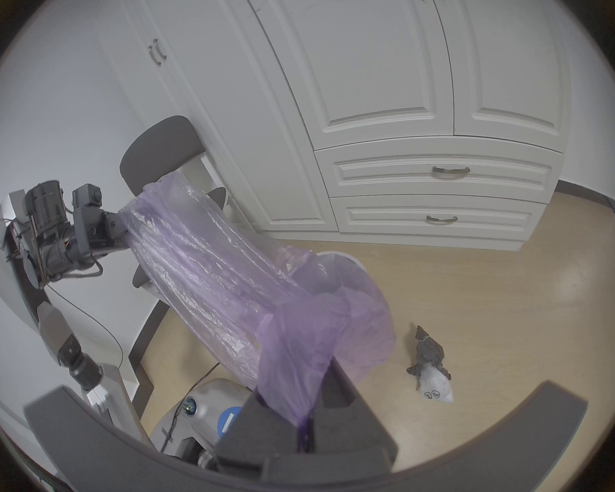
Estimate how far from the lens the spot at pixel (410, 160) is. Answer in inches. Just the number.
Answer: 16.8
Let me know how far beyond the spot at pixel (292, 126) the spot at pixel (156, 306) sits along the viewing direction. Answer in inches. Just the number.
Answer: 15.7
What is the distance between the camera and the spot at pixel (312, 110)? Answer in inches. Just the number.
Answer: 16.2
